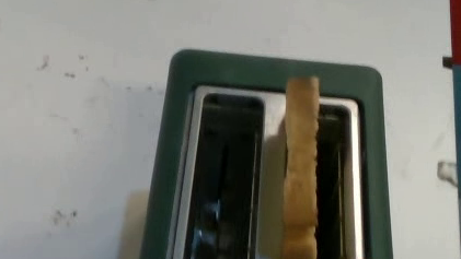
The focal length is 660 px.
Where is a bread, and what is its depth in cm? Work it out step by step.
Location: (299, 257)
Endpoints: (284, 192), (316, 192)
Size in the image = 316 - 284 = 32 px
Physical size ≈ 1.4 cm
Depth = focal length × physical size / size in the image = 660 × 1.4 / 32 = 28.9 cm
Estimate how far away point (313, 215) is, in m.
0.291
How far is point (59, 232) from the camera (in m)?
0.503
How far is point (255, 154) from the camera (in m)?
0.369
